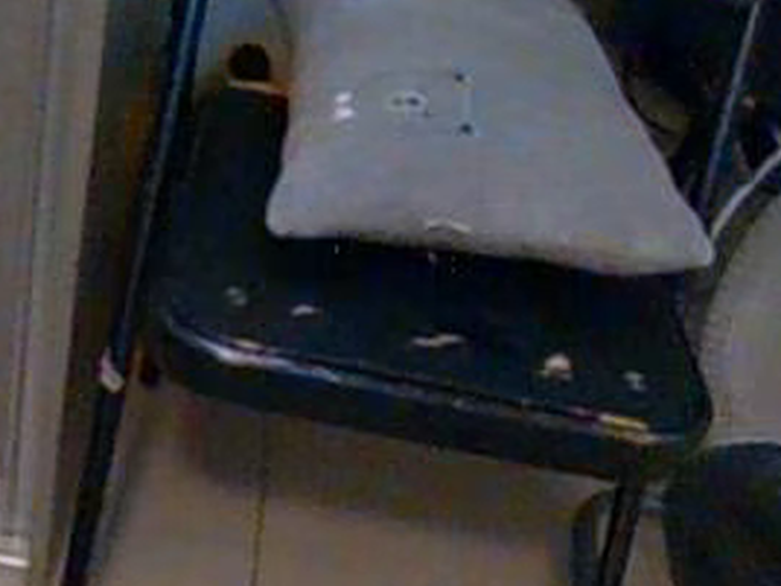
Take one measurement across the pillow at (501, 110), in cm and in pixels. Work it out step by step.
True size ≈ 24.4 cm
Endpoints: (291, 86), (641, 127)
Size in the image = √((641 - 291)² + (127 - 86)²) = 352 px
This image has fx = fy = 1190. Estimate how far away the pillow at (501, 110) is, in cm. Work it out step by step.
Distance from the camera = focal length × true size / size in the image = 1190 × 24.4 / 352 = 82.5 cm
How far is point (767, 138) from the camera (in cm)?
102.7
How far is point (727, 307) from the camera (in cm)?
94.3
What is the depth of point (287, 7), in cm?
95.5
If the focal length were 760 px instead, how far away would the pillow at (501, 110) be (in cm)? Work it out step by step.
Distance from the camera = focal length × true size / size in the image = 760 × 24.4 / 352 = 52.7 cm
